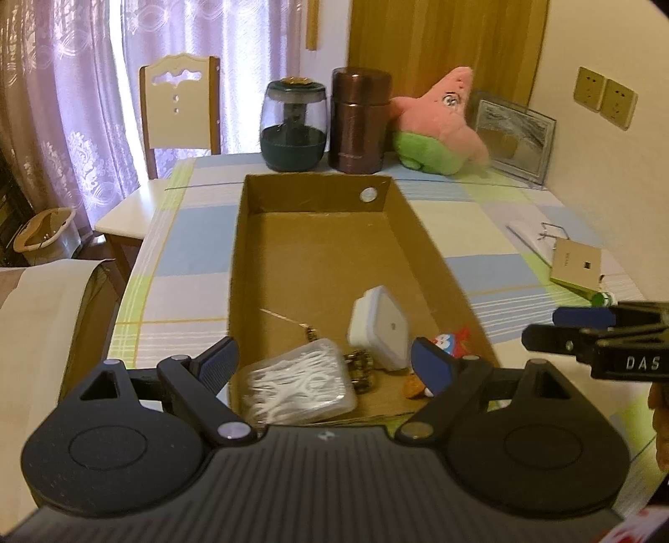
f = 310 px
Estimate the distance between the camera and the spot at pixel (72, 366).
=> Roughly 51.5 cm
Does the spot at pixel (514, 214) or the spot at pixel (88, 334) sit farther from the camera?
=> The spot at pixel (88, 334)
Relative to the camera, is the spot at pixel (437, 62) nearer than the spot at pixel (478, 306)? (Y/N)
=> N
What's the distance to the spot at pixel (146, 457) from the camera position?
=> Roughly 4.5 cm
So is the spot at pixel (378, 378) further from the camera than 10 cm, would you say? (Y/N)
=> Y
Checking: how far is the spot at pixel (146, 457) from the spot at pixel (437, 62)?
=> Roughly 72.2 cm
